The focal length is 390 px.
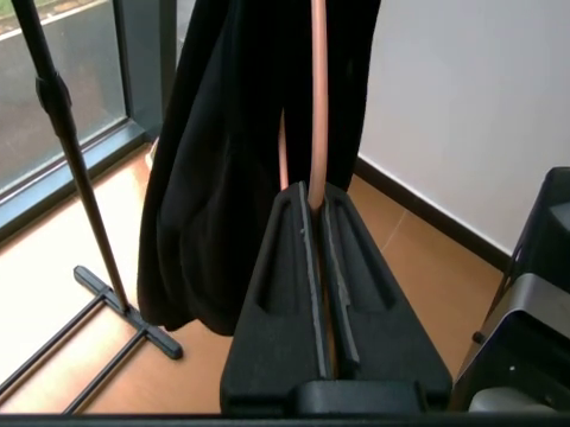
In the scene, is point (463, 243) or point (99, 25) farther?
point (463, 243)

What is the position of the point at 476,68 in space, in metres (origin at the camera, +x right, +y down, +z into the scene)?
(0.581, -0.443, 1.160)

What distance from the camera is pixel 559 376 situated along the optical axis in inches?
12.99

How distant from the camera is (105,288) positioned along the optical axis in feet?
3.75

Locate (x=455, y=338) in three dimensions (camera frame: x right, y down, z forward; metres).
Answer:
(0.582, 0.429, 1.312)

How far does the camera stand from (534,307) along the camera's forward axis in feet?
1.14

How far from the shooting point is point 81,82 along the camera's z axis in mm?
1188

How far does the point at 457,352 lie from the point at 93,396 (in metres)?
1.12

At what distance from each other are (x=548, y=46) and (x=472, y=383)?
106.4 cm

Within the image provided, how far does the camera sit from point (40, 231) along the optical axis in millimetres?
1218

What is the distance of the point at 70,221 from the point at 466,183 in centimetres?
139.1

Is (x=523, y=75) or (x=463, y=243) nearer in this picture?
(x=523, y=75)

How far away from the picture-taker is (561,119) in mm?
1107

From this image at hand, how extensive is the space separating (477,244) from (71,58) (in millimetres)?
1559

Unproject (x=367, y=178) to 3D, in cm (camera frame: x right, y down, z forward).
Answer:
(35.3, -15.3, 165.8)

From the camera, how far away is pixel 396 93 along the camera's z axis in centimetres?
136.8

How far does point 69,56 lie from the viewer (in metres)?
1.10

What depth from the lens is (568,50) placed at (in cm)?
100.5

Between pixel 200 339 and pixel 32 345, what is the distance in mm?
446

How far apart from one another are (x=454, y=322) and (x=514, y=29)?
94.3cm

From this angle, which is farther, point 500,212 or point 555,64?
point 500,212
